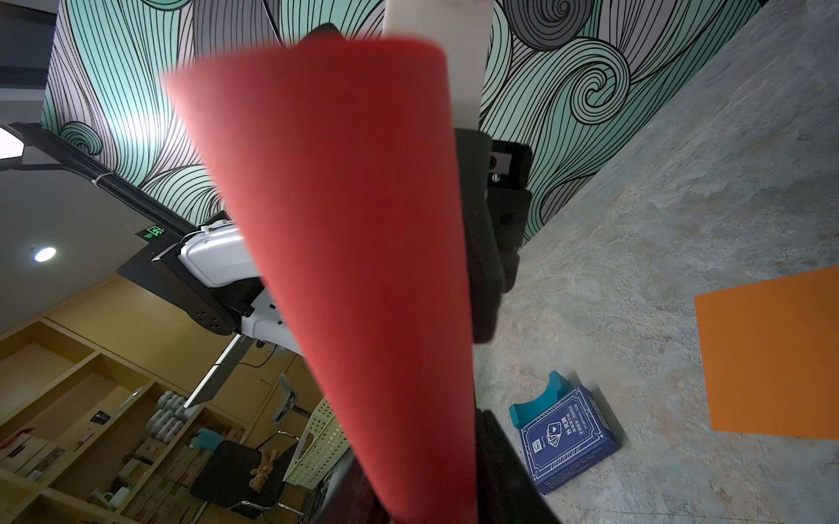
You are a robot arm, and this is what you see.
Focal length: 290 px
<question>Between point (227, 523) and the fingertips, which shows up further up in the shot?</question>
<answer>The fingertips</answer>
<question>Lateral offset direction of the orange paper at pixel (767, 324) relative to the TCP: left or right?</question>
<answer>right</answer>
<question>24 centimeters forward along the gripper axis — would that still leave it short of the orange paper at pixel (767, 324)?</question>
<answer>No</answer>
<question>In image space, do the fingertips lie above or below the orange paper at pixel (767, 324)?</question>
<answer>Below</answer>
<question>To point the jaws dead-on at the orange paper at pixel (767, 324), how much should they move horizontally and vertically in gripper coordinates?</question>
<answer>Right 26.2 centimeters / down 5.6 centimeters</answer>
